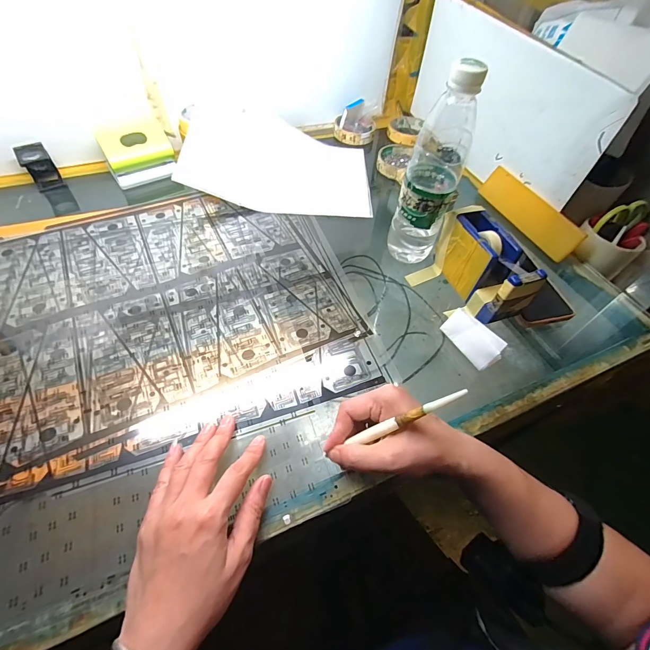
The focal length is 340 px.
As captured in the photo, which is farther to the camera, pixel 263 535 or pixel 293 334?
pixel 293 334

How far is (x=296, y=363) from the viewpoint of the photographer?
0.373 meters

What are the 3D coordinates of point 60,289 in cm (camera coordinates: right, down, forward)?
(-32.8, -4.4, 42.1)

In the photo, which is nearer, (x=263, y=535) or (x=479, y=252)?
(x=263, y=535)

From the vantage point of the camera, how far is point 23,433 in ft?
1.037

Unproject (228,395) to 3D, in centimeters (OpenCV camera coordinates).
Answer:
(-9.8, 7.2, 34.7)

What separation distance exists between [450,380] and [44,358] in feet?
1.826

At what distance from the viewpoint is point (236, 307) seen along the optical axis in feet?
1.367

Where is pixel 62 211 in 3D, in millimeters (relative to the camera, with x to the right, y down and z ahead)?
(-457, -197, 592)

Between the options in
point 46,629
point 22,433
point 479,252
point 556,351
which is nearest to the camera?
point 46,629

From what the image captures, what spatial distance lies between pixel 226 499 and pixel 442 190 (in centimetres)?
42.2

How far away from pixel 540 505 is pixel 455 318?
19.8 cm

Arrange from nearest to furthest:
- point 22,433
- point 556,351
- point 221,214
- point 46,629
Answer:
point 46,629 < point 22,433 < point 221,214 < point 556,351

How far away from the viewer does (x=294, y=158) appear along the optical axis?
609 millimetres

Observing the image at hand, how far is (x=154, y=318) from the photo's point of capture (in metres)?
0.401

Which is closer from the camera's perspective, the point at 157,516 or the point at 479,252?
the point at 157,516

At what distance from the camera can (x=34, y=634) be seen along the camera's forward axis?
0.240 m

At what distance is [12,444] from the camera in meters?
0.310

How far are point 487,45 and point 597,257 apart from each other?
374 mm

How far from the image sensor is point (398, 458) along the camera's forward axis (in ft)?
0.872

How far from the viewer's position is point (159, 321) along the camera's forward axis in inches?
15.70

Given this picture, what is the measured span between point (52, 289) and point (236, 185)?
0.951ft

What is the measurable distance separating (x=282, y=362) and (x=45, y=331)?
27.1cm
